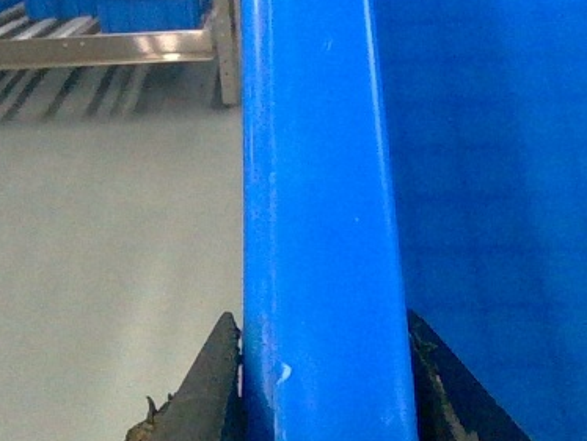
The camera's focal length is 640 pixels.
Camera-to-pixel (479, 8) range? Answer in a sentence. Pixel (479, 8) sits 27.9 centimetres from the camera.
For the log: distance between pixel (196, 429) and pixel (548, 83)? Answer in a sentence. The 3D distance between pixel (196, 429) and pixel (548, 83) comes to 23.8 centimetres.
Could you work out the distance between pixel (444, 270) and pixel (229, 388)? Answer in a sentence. The straight-line distance between pixel (444, 270) and pixel (229, 388) is 17.2 centimetres.
